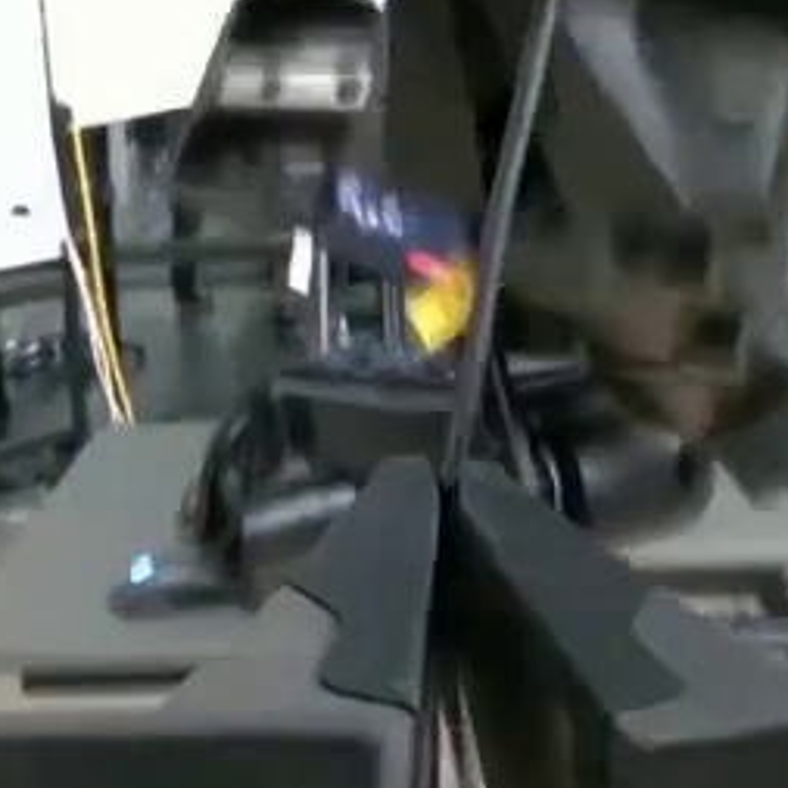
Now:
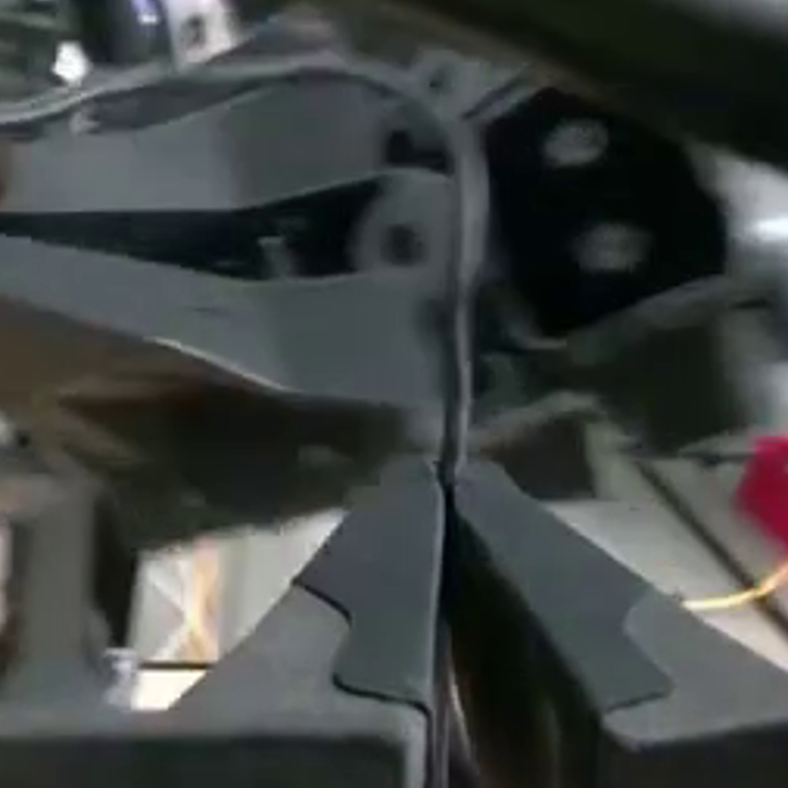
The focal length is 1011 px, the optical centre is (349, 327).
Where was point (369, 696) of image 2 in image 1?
on the gripper
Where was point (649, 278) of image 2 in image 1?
moved
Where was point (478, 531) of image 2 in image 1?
on the gripper
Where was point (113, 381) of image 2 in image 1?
hidden
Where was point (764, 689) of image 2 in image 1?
on the gripper
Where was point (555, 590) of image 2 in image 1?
on the gripper
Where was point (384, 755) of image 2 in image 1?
on the gripper
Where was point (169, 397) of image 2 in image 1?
moved
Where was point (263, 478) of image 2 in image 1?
moved
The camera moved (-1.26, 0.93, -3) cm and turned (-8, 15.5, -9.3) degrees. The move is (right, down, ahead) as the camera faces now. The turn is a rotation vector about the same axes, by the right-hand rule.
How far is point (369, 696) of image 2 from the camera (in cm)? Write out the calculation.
Match in image 1: it moves with the camera, so can't triangulate
Depth ≈ 6.0 cm
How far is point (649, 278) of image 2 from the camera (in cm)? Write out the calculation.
Match in image 1: it moved, so can't triangulate
Depth ≈ 16.9 cm
